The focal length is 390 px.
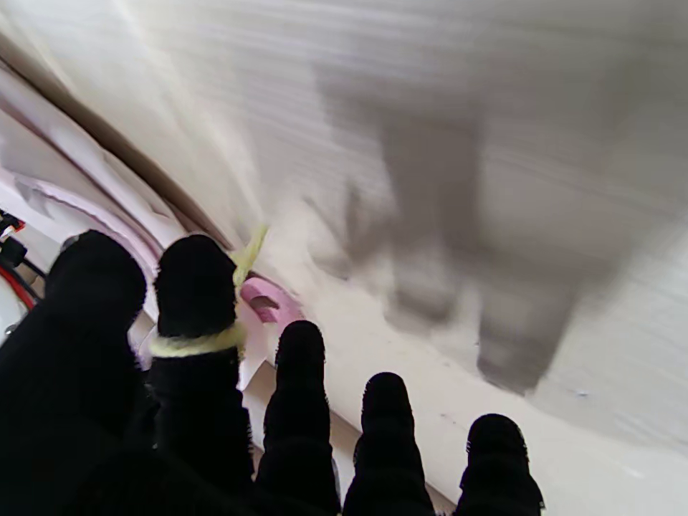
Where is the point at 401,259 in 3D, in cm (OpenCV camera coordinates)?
(1.9, 0.0, 13.8)

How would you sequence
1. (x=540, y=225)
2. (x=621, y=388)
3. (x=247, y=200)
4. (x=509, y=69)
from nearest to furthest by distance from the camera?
(x=509, y=69) → (x=540, y=225) → (x=621, y=388) → (x=247, y=200)

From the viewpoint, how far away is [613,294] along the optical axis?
0.305 feet

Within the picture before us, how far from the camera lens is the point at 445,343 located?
0.167m

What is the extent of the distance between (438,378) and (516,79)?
0.531 feet

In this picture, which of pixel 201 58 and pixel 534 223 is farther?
pixel 201 58

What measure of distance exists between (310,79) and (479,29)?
0.149ft

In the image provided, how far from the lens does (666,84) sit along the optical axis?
0.193ft

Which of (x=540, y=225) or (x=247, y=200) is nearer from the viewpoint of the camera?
(x=540, y=225)

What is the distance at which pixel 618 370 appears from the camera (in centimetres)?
11.2

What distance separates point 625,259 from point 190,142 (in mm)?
166

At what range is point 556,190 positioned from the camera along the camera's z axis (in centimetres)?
8.2

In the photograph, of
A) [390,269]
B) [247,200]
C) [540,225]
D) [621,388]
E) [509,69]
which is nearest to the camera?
[509,69]

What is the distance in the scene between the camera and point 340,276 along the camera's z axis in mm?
184

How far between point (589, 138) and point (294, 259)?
0.501 feet

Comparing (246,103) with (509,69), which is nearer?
(509,69)

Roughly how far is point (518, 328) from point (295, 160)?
9.0 cm

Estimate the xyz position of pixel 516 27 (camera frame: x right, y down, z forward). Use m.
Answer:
(0.027, -0.036, 0.065)

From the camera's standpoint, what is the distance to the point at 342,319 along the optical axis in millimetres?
231

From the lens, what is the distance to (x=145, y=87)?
0.162m

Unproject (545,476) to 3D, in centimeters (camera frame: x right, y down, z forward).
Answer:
(10.5, 11.5, 21.1)

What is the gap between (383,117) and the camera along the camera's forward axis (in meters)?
0.095

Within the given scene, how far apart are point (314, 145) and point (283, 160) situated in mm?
22
